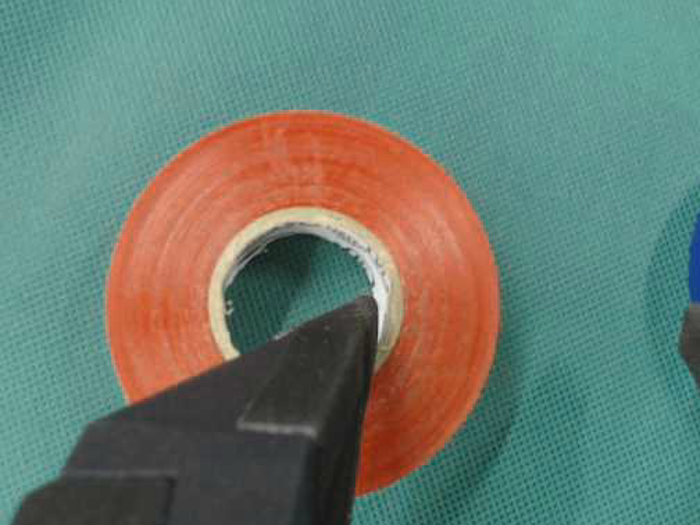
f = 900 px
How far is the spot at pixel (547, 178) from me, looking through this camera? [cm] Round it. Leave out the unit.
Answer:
20
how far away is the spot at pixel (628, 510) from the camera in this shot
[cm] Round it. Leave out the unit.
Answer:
19
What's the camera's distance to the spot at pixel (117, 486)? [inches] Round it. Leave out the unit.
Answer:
3
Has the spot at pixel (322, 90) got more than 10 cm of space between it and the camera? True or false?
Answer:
true
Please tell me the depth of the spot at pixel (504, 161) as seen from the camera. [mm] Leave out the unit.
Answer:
195
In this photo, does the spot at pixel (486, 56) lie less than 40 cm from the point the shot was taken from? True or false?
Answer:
true
